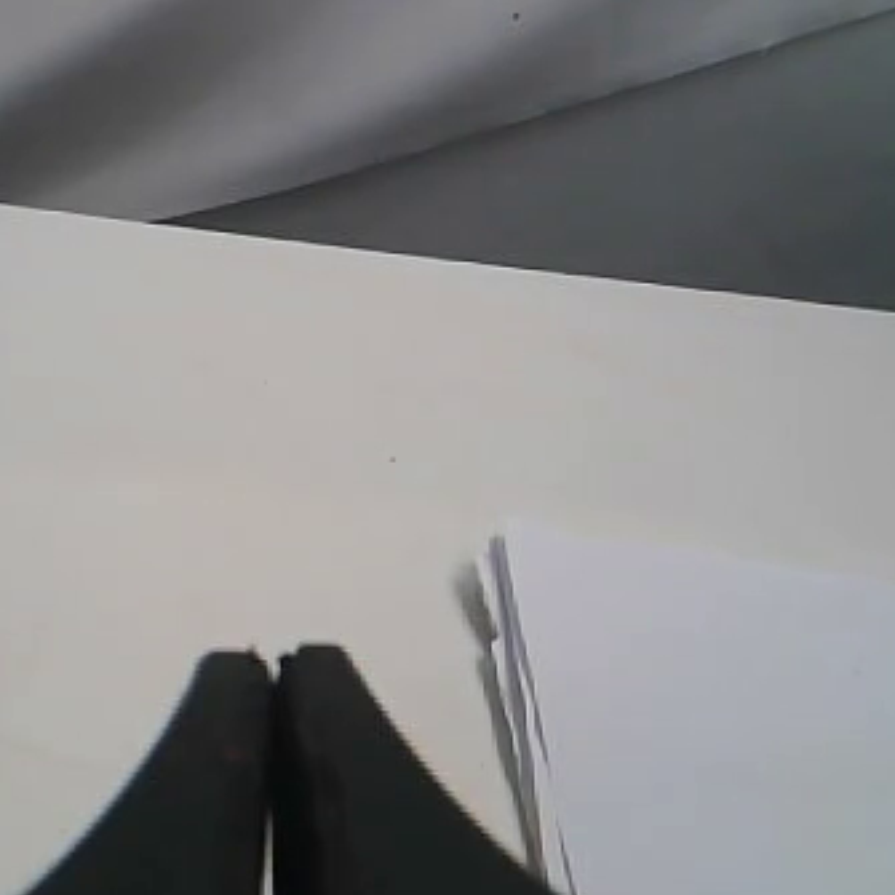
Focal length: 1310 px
(1) Side of the paper at (829, 829) with respect to the end effector: left or right?
Solution: right
(2) In the picture from the camera on the wrist, what's the up/down difference between the paper at (829, 829) and the gripper's direction line? Answer in centimetres. Positive means up.
Solution: -15.8
(3) What distance along the pointing axis separates the jaws from the paper at (829, 829)? Answer in centimetres.
Solution: 20.8
